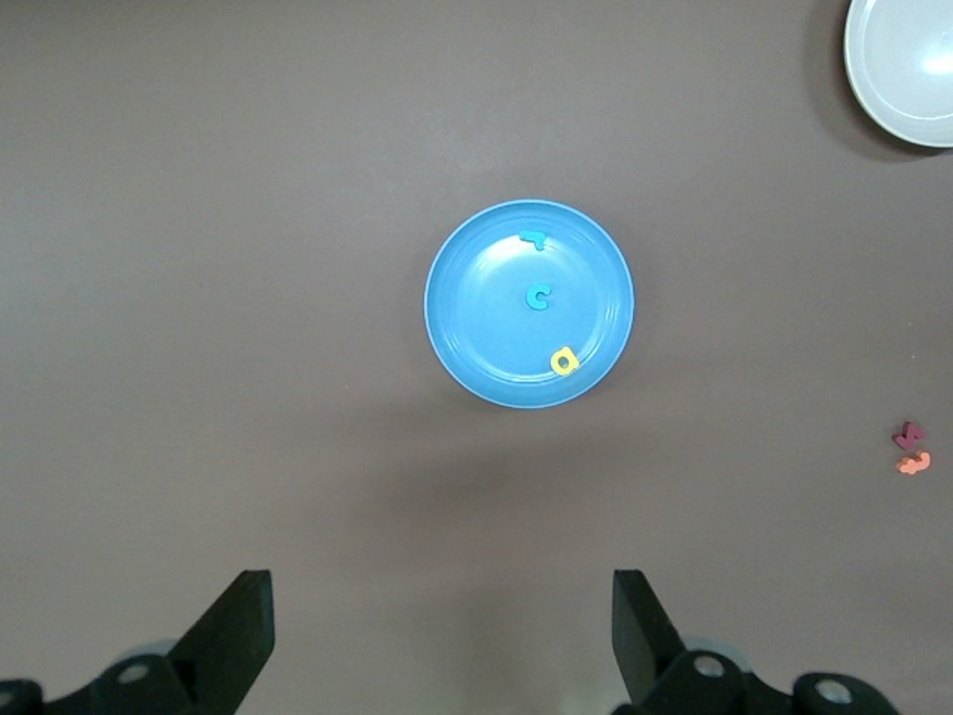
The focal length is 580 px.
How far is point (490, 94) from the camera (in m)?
0.54
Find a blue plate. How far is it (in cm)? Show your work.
Position in the image: (530, 297)
Edge pixels: (435, 351), (622, 257)
Size in pixels = sqrt((622 - 435)^2 + (351 - 257)^2) = 209 px
Physical size: about 19.7 cm
Depth = focal length * physical size / size in pixels = 580 * 19.7 / 209 = 54.7 cm
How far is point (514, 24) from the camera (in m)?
0.52
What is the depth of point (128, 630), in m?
0.64
